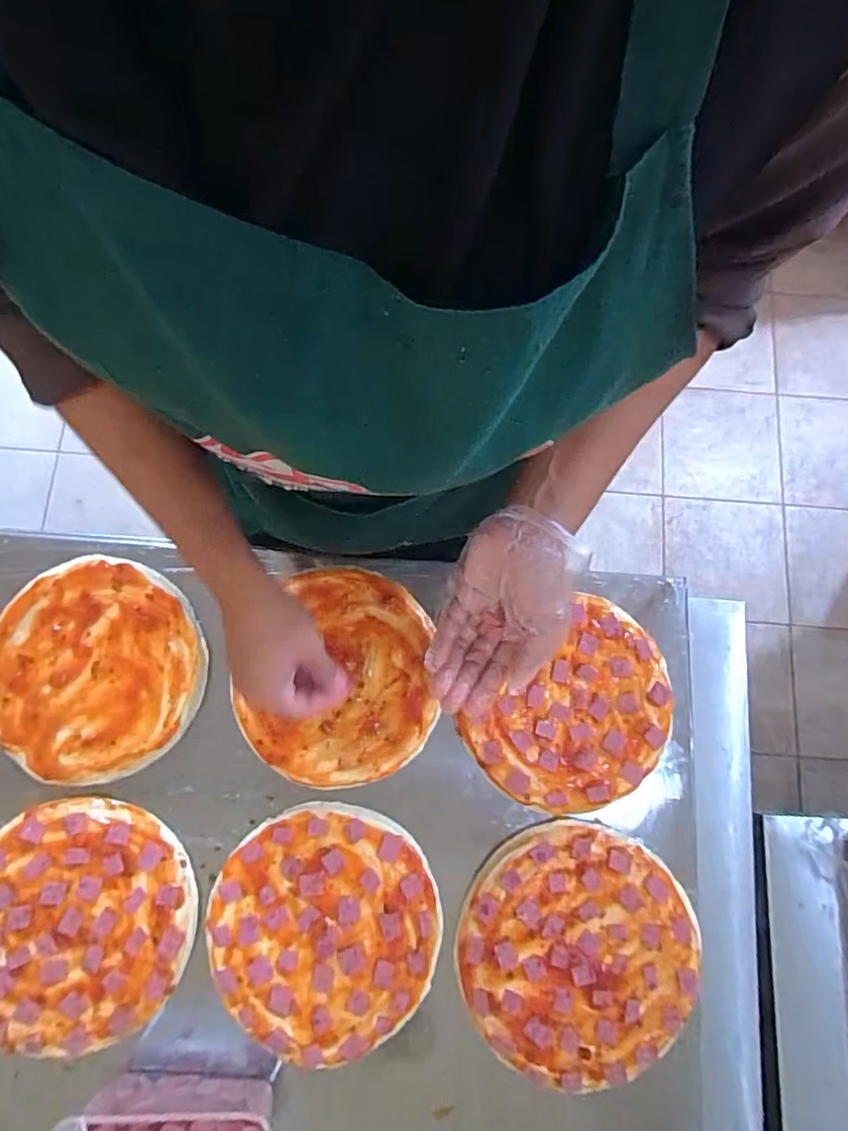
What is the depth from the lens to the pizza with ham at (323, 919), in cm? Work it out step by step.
Edges: (324, 801), (323, 1070)
Actual size parallel to the image plane ≈ 23.2 cm
Size in the image = √((324 - 323)² + (1070 - 801)²) = 269 px
Focal length ≈ 560 px
Distance = focal length · actual size / size in the image = 560 · 23.2 / 269 = 48.3 cm
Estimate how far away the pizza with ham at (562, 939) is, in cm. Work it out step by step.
Edges: (578, 820), (578, 1093)
Actual size parallel to the image plane ≈ 23.3 cm
Size in the image = 1093 - 820 = 273 px
Distance = focal length · actual size / size in the image = 560 · 23.3 / 273 = 47.8 cm
